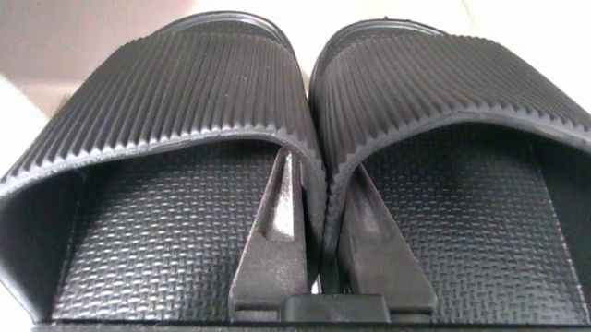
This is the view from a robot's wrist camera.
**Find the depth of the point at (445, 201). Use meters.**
It's about 0.150 m away.

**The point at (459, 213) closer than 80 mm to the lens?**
No

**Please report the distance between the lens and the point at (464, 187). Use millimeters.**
Close to 151 mm.

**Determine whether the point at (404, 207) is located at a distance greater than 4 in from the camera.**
Yes

